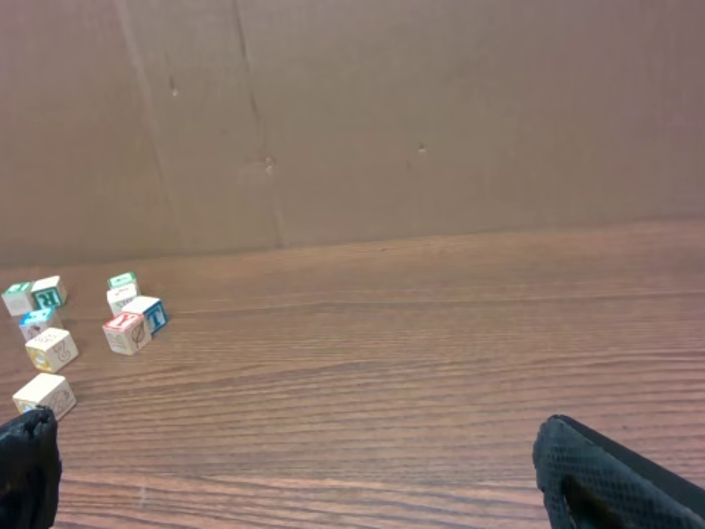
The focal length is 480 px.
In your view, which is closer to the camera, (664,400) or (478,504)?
(478,504)

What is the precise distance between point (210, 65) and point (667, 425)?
550 mm

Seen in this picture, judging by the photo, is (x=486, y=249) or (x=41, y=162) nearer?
(x=486, y=249)

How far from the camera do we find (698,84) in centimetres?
52.8

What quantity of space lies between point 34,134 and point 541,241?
0.677m

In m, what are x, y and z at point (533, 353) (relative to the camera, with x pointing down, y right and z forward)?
(0.071, 0.144, 0.395)

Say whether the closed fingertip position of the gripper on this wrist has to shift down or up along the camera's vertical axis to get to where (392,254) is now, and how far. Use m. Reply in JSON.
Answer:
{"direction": "up", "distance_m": 0.046}

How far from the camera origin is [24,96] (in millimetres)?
594

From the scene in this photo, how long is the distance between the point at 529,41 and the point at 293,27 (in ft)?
0.836

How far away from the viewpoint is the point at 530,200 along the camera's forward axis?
59.8 centimetres

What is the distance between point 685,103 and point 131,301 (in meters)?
0.625

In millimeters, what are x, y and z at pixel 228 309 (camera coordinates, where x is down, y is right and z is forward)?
(49, -136, 511)

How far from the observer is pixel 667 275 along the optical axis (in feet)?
1.574

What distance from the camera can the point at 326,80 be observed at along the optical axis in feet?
1.801

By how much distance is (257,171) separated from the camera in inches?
23.82

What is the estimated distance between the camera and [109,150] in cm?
61.4

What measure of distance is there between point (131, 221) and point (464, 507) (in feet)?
1.890

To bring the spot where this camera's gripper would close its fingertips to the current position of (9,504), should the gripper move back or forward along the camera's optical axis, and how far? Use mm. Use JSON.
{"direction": "back", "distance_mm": 23}

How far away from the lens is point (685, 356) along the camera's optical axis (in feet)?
1.229

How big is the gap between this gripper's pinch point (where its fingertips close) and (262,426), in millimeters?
275

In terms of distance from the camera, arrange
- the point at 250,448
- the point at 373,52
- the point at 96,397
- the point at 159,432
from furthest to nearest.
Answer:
1. the point at 373,52
2. the point at 96,397
3. the point at 159,432
4. the point at 250,448

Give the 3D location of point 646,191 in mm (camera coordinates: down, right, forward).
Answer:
(-85, 340, 584)

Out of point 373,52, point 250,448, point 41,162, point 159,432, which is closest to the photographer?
point 250,448

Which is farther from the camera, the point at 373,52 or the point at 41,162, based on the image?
the point at 41,162

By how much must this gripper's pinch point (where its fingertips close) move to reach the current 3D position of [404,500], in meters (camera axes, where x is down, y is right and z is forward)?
(0.105, 0.039, 0.190)

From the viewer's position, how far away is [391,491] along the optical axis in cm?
29.1

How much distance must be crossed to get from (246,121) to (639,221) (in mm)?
489
